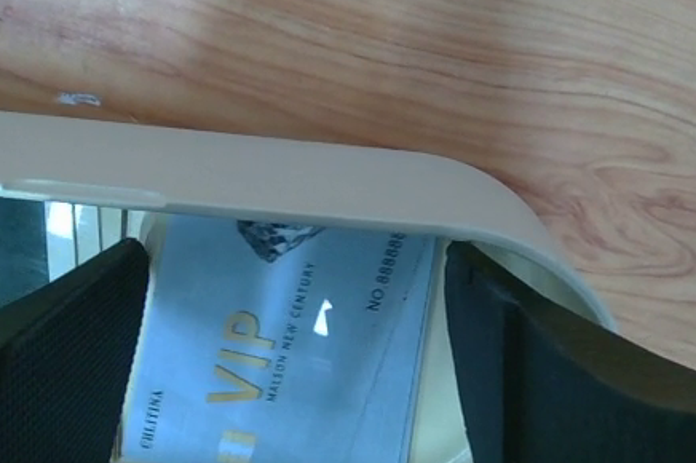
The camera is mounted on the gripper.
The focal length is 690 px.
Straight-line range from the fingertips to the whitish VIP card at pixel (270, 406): 40 mm.
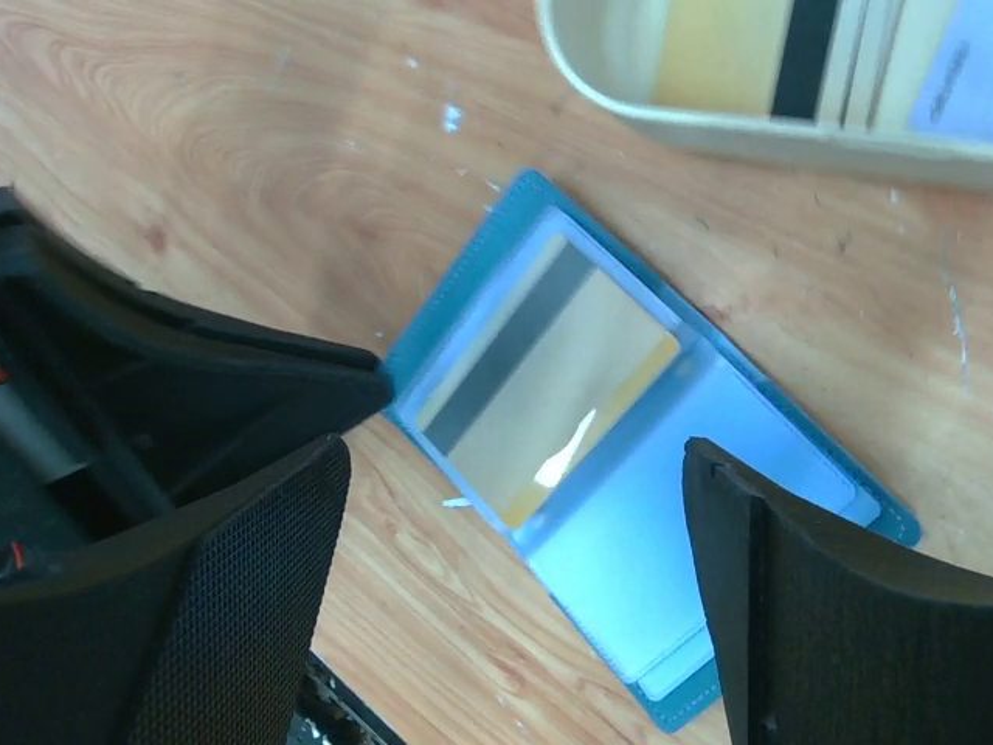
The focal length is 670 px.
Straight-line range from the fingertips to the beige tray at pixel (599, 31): 132 mm.
